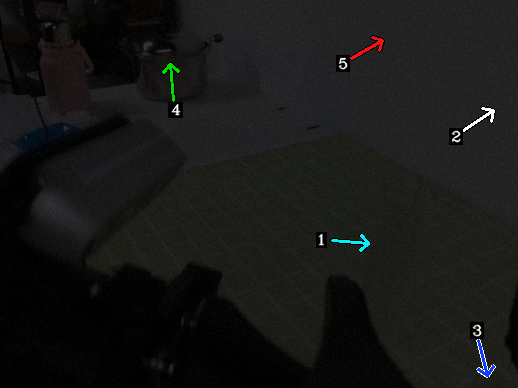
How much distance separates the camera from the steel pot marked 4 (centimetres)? 129.1 cm
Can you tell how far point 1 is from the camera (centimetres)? 73.0 cm
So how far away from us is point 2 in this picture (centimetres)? 75.9 cm
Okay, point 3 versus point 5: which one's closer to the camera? point 3
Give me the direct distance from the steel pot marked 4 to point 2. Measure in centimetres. 81.7 cm
